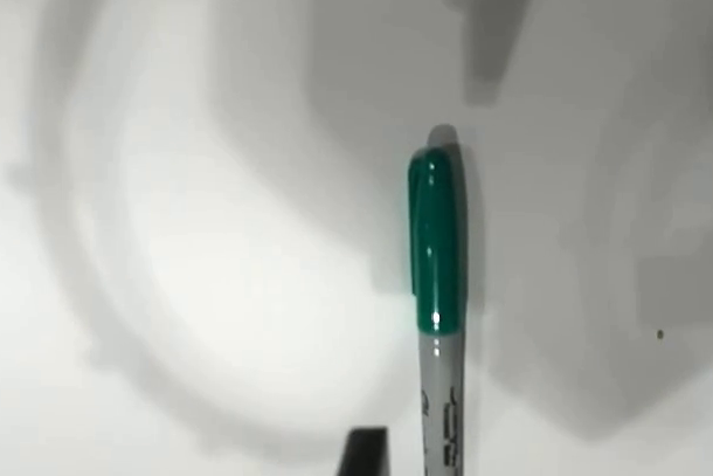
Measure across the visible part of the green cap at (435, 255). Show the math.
True size ≈ 5.2 cm
Opposite edges: (430, 149), (439, 333)
Size in the image = sqrt((439 - 430)^2 + (333 - 149)^2) = 184 px
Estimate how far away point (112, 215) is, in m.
0.229
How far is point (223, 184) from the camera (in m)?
0.227
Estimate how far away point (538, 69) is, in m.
0.218
